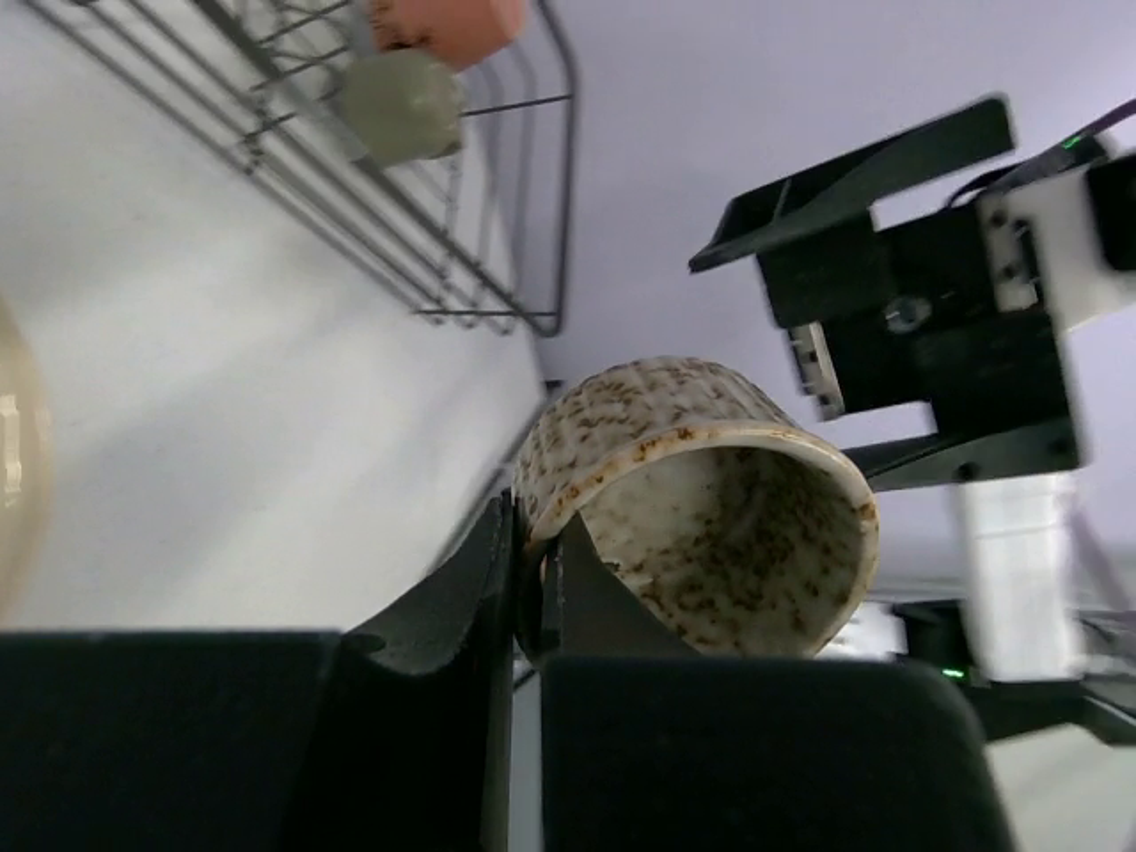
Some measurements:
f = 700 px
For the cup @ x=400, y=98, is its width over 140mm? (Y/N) N
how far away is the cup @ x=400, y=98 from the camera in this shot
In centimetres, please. The camera is 41.3cm from the cup @ x=400, y=98.
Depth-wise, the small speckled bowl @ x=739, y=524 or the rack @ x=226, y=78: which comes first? That's the small speckled bowl.
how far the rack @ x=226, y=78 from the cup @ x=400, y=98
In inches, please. approx 3.7in
